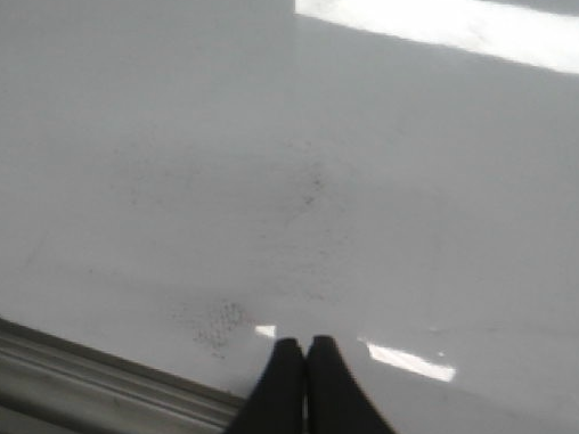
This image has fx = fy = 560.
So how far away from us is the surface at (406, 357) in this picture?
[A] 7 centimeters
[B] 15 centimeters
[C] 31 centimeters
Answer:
B
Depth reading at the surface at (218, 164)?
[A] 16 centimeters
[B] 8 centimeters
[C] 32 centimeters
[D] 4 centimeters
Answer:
A
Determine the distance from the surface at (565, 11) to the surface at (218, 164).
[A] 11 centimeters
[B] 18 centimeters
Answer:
A
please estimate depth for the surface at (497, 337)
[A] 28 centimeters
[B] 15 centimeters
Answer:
B
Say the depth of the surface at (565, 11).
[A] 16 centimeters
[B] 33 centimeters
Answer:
A
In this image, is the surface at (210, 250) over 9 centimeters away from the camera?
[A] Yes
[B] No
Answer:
A
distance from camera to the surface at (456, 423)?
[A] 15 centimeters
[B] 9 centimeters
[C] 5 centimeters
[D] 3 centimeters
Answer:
A
